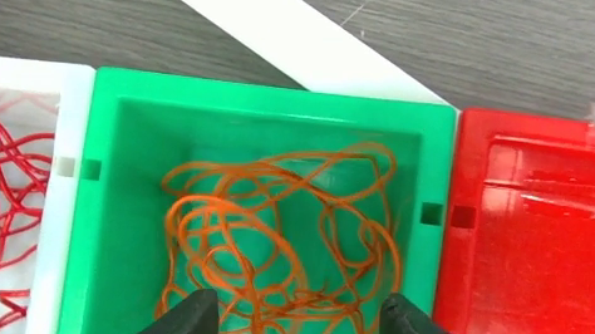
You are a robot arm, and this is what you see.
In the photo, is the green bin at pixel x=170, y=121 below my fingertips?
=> no
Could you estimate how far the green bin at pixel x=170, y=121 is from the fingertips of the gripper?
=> 8.7 centimetres
